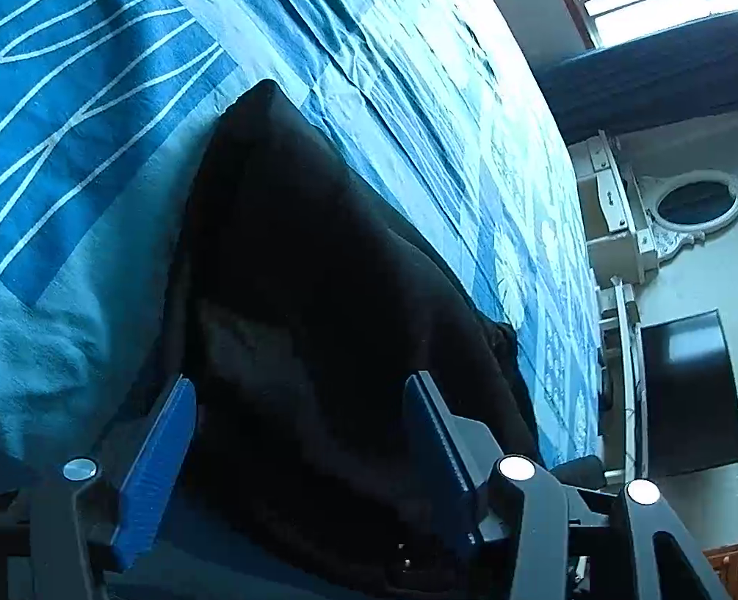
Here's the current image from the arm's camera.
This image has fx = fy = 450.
Question: Which is at less depth: the surface at (198,156) or the bedspread located at (23,37)?
Answer: bedspread located at (23,37)

Question: The surface at (142,389) to the bedspread located at (23,37), how far in millimeters? Leave out the unit.
Answer: 133

Question: Kindly provide the distance between the surface at (238,45) and the surface at (198,156). (Unit: millimeters) Leave out the unit.
Answer: 79

